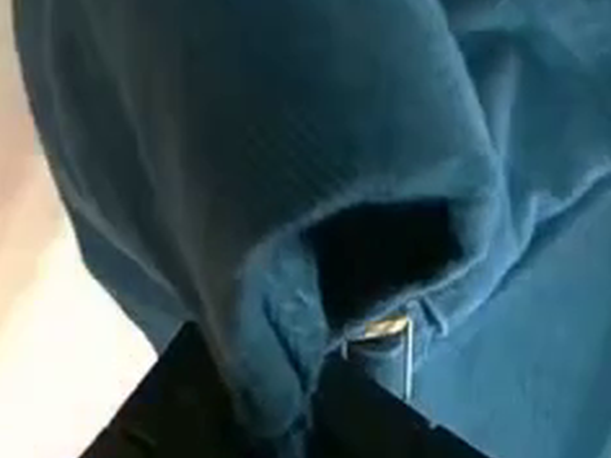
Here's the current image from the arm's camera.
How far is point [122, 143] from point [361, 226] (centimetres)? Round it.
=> 3 cm
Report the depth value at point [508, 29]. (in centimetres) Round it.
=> 14 cm
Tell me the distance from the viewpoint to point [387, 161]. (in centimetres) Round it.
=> 9 cm
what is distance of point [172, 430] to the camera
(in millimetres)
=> 73 mm
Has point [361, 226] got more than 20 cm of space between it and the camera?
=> No
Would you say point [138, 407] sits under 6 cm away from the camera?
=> No
